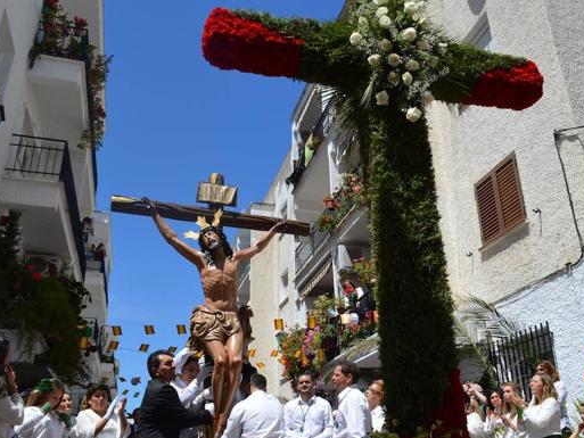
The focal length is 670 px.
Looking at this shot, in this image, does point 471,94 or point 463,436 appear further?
point 471,94

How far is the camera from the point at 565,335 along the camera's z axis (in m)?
10.1

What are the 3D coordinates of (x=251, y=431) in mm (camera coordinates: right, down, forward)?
(-343, 1786, 5639)

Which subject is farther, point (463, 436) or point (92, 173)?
point (92, 173)

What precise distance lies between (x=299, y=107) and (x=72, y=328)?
1473 cm

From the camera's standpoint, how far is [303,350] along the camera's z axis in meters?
19.0

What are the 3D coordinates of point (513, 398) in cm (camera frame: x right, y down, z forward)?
(227, 184, 678)

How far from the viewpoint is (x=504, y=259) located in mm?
11880

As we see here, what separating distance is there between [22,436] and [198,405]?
1613 mm

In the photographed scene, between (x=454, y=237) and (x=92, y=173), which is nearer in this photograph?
(x=454, y=237)

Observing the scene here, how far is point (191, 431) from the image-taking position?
22.3 ft

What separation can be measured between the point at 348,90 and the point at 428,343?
254 centimetres

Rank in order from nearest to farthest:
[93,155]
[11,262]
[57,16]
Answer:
[11,262] < [57,16] < [93,155]

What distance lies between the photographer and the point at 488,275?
12331 millimetres

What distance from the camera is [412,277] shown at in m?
5.60

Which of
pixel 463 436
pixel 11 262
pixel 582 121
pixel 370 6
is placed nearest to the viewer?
pixel 463 436

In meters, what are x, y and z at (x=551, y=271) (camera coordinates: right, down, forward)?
(4.16, 0.84, 10.62)

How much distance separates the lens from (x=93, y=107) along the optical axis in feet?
57.8

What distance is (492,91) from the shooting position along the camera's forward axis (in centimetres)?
676

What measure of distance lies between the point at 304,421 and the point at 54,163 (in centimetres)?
870

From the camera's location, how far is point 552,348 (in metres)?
10.3

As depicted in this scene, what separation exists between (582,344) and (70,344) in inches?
364

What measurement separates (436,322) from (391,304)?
402 mm
